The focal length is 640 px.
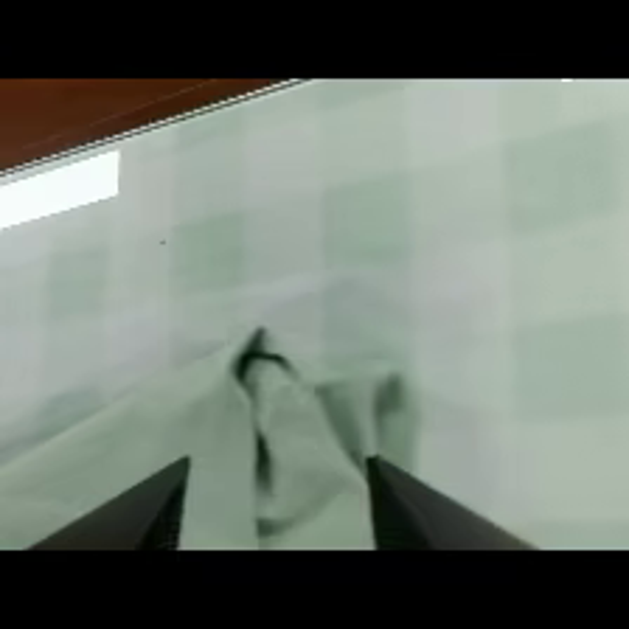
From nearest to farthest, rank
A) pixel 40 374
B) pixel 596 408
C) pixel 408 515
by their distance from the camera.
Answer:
1. pixel 408 515
2. pixel 596 408
3. pixel 40 374

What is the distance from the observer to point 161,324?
1.058 ft

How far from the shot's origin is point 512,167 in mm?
276

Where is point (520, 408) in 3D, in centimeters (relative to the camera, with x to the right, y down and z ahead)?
(10.0, 2.3, 25.9)

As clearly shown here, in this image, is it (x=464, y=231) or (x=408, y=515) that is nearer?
(x=408, y=515)

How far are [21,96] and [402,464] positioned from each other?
281mm

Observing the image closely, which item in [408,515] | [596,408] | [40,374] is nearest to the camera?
[408,515]

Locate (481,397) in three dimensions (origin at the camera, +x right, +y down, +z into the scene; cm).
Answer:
(8.6, 1.9, 26.5)

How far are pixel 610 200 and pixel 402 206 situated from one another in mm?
83

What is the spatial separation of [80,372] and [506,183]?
224mm

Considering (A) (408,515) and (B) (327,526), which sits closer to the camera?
(A) (408,515)

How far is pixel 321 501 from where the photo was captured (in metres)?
0.283

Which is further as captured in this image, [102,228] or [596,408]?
[102,228]

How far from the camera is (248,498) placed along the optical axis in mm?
293

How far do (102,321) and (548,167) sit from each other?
0.732 ft

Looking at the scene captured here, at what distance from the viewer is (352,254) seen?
293 mm

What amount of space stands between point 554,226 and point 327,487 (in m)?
0.146

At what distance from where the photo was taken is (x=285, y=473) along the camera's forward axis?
0.951 ft

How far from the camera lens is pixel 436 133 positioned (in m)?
0.292

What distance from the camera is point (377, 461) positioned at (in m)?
0.192

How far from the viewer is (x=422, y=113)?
0.296 metres

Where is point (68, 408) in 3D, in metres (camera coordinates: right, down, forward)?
(-0.105, 0.030, 0.333)

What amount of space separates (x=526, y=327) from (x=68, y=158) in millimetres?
270
